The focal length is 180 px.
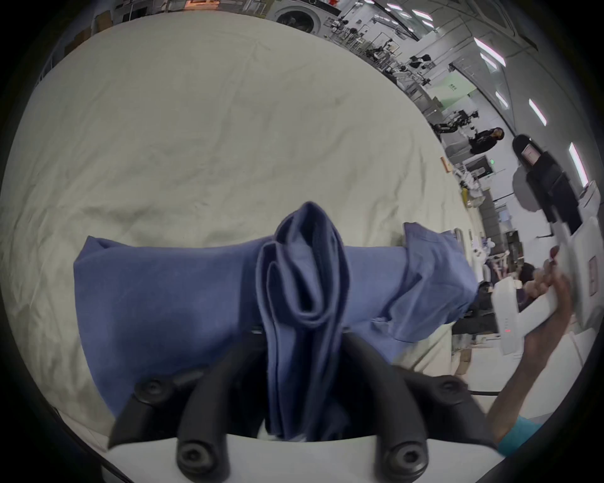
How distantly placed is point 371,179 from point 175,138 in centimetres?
22.1

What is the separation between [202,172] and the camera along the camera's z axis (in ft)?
0.381

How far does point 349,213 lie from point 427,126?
1027 mm

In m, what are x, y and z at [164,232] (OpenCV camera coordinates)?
(-0.096, -0.007, 0.100)

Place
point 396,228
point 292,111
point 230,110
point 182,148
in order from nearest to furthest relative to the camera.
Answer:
point 182,148, point 230,110, point 292,111, point 396,228

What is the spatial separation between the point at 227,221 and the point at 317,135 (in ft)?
0.470

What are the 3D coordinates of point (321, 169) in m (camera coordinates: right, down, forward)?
(0.020, -0.075, 0.173)

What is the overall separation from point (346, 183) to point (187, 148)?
160mm

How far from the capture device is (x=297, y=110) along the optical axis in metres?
0.177

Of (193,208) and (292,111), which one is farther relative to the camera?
(292,111)

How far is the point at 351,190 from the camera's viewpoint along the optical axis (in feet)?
0.617

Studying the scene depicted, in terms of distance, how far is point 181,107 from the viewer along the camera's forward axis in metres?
0.111

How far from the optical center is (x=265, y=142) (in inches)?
5.81

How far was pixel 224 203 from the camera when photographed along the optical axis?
12.2 centimetres

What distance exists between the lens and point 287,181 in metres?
0.150

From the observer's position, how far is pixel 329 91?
225 mm

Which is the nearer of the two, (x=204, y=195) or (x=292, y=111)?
(x=204, y=195)

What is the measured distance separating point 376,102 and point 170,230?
48.6cm

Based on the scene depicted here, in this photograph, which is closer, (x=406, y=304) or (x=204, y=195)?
(x=204, y=195)

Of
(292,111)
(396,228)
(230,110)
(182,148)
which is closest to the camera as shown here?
(182,148)

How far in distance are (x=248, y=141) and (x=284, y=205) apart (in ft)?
0.226

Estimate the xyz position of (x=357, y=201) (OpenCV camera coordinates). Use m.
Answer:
(0.062, -0.046, 0.189)

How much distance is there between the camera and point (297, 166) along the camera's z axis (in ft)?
0.521
